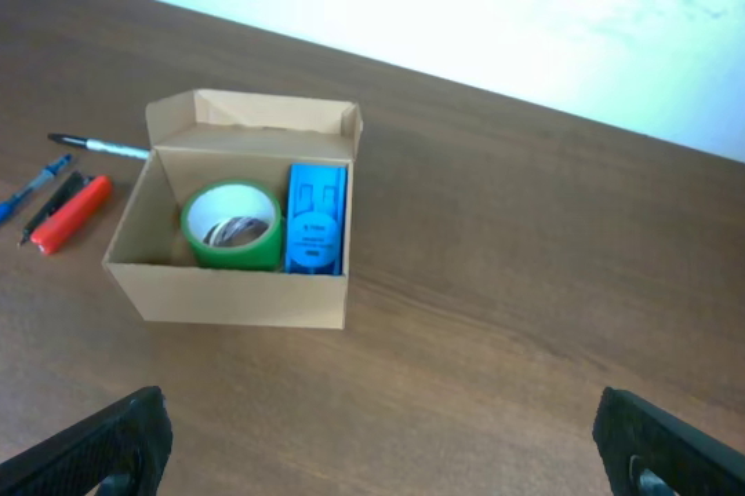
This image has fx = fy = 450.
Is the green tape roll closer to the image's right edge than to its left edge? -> No.
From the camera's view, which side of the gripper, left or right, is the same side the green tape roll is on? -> Left.
